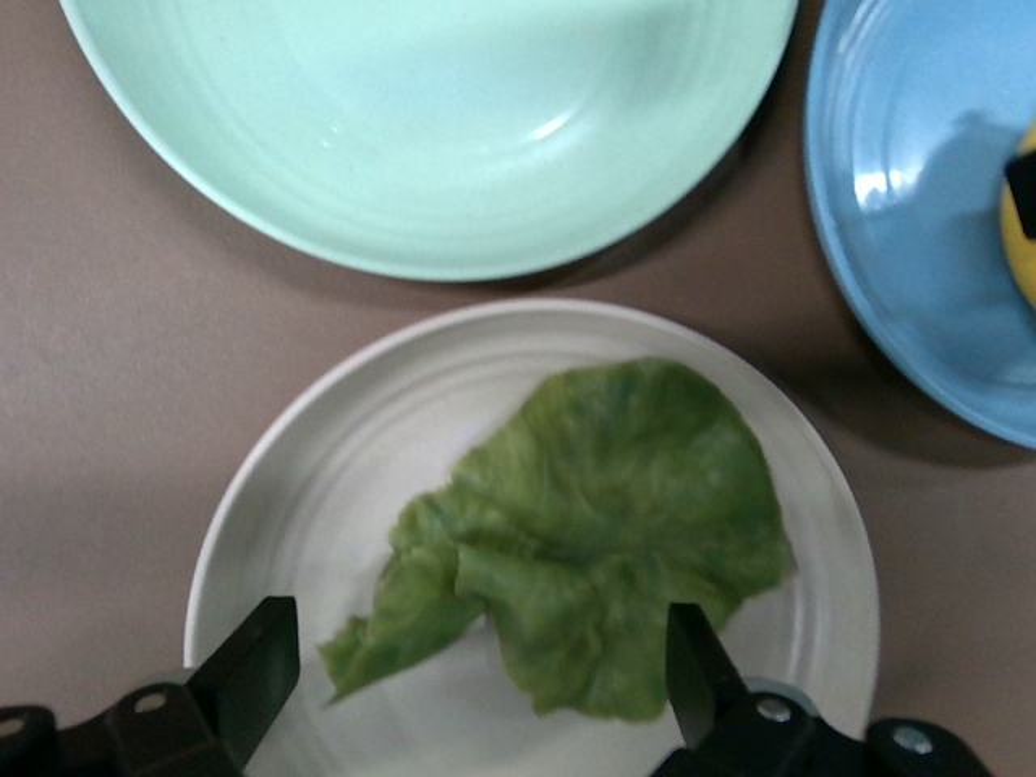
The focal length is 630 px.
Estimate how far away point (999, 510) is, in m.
0.215
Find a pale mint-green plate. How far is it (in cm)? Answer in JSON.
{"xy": [408, 138], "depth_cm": 18.2}
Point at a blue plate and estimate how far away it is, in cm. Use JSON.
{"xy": [923, 84], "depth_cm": 19.8}
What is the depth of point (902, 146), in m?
0.199
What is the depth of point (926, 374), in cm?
18.7
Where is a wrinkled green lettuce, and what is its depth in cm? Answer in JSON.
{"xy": [620, 501], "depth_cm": 18.7}
